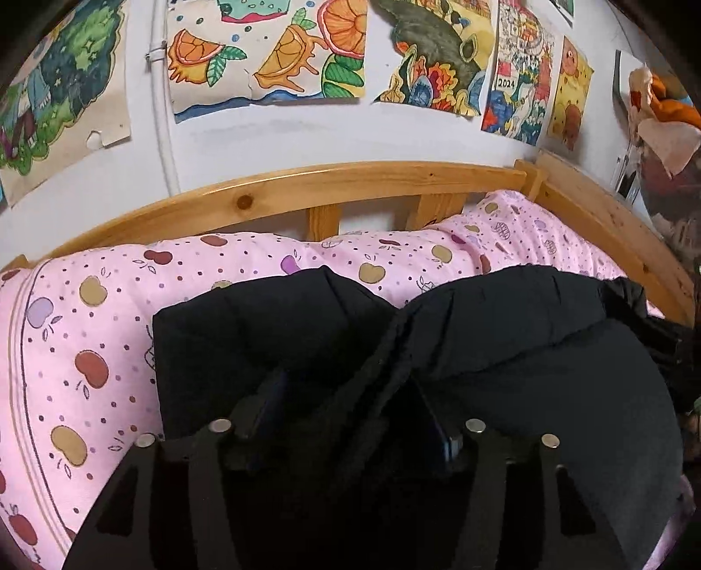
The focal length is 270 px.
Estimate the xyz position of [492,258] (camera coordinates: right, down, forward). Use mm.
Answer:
(133, -44, 220)

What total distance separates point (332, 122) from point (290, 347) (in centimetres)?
33.4

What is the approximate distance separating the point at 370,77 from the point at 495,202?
248 mm

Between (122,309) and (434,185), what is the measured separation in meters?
0.427

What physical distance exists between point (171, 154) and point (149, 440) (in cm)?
33.8

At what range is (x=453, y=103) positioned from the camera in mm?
351

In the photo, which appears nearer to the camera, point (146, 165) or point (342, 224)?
point (146, 165)

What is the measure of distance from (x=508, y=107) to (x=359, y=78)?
35.8cm

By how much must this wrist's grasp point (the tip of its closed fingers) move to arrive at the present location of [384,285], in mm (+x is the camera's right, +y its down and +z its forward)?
(24, -48, 42)

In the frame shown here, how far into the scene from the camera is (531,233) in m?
0.266

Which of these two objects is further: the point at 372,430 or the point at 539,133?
the point at 539,133

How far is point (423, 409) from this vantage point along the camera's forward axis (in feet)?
0.291

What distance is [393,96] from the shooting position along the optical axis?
12.37 inches

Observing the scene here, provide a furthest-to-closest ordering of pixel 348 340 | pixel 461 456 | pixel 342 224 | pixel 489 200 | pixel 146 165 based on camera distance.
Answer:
1. pixel 342 224
2. pixel 489 200
3. pixel 146 165
4. pixel 348 340
5. pixel 461 456

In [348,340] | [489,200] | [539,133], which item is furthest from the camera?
[539,133]

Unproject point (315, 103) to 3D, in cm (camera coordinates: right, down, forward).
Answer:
(-4.1, -26.9, 28.5)

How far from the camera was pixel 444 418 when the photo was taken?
0.254ft

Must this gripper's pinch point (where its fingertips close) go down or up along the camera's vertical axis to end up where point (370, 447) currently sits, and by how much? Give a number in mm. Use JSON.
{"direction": "down", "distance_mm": 22}

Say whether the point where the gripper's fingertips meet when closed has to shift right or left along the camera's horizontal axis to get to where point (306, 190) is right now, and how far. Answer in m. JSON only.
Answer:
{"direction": "left", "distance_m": 0.049}

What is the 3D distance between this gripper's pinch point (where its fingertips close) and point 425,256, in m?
0.115

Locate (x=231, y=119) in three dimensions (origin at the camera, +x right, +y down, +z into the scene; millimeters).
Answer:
(-142, -232, 256)

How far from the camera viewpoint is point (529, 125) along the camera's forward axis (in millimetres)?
438

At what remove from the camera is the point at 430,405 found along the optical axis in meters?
0.085

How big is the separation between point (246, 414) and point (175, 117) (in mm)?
342

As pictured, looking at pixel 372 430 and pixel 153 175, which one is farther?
pixel 153 175

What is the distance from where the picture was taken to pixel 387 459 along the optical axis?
9.8cm

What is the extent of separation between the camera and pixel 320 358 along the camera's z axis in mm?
129
